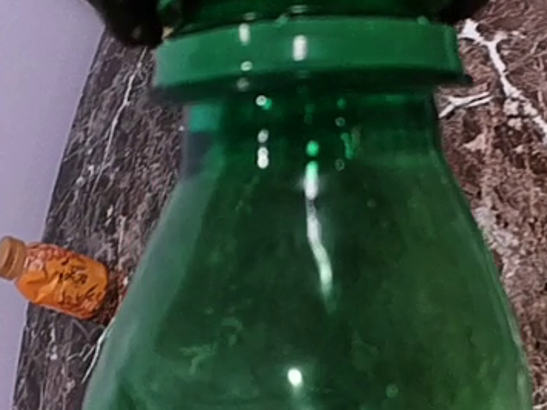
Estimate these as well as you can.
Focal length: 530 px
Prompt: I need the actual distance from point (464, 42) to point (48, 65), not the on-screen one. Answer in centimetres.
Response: 69.0 centimeters

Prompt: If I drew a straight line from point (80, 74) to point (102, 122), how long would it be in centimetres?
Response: 21.6 centimeters

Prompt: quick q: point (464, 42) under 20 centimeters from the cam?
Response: no

